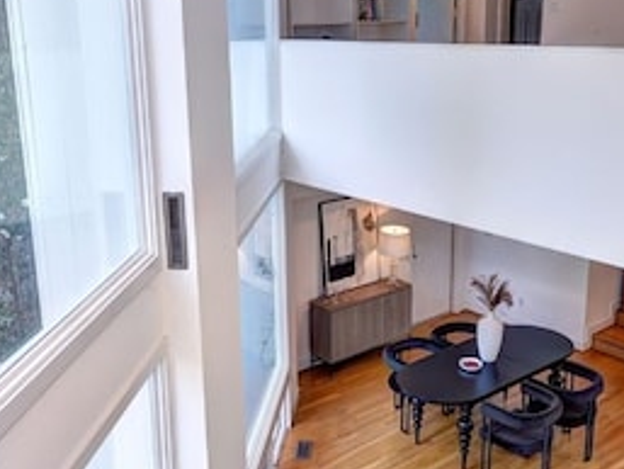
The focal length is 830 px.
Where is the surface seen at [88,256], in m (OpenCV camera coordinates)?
(-0.72, 0.07, 2.65)

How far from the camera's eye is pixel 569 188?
5406 mm

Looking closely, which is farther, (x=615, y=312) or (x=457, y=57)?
(x=615, y=312)

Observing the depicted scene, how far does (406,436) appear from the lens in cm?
807

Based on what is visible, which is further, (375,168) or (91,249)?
(375,168)

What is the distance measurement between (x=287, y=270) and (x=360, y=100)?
237 cm

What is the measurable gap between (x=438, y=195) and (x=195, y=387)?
349 centimetres

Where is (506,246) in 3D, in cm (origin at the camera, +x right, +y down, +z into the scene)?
(252, 18, 1086)

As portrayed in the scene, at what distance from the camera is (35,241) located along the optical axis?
7.47 ft

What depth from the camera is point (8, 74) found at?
217cm

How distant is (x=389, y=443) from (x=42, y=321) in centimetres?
616

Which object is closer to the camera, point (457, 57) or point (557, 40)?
point (457, 57)

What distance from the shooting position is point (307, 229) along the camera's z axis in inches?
370

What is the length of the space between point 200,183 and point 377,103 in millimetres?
3663

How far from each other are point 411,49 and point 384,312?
4271 mm

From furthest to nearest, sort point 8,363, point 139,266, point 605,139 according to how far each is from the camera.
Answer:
point 605,139
point 139,266
point 8,363

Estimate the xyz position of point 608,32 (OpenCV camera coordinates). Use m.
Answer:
(3.09, -2.09, 8.88)

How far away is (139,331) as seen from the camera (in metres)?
2.97

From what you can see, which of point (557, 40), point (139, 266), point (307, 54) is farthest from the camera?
point (557, 40)

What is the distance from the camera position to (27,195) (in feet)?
7.44

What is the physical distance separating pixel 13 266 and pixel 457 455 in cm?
630

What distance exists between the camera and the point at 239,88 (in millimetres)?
6536

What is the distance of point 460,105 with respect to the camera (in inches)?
241
